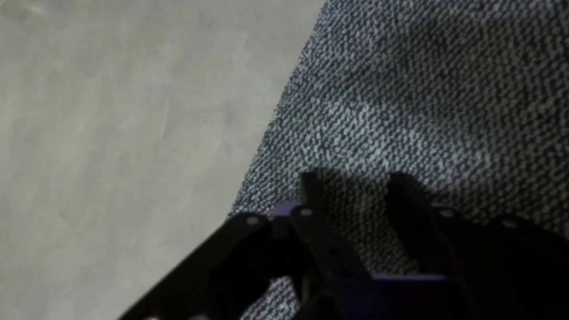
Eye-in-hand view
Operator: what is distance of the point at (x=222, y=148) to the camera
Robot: Approx. 0.248m.
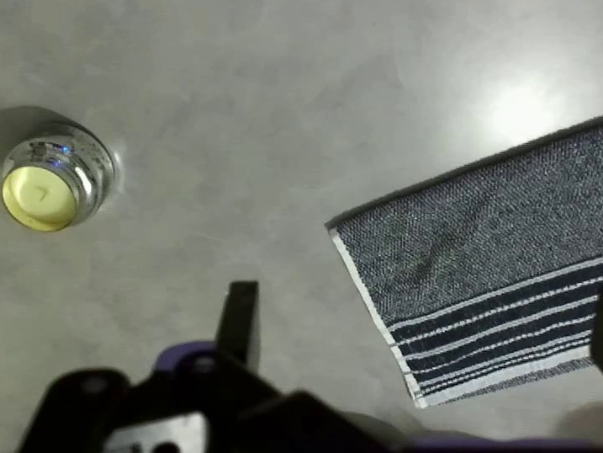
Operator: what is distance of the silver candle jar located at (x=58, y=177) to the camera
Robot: Approx. 0.471m.
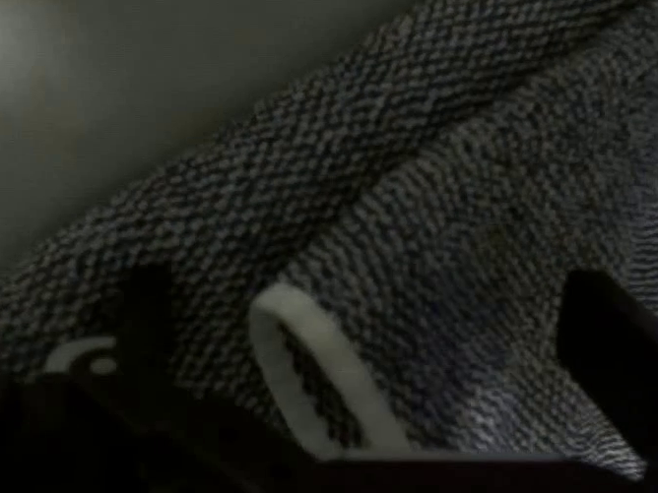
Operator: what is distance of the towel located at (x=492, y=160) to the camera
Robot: Approx. 0.181m.
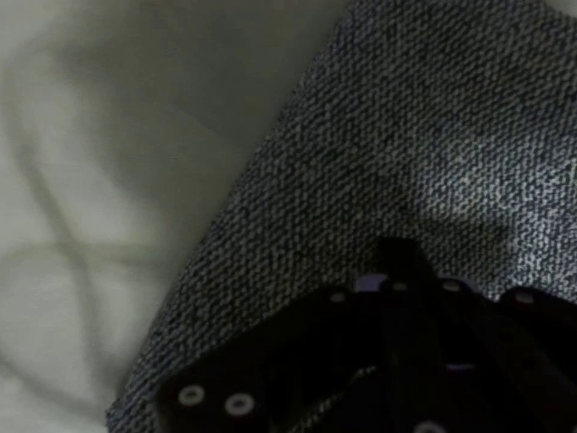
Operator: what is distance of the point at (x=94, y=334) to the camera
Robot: Approx. 0.196m.
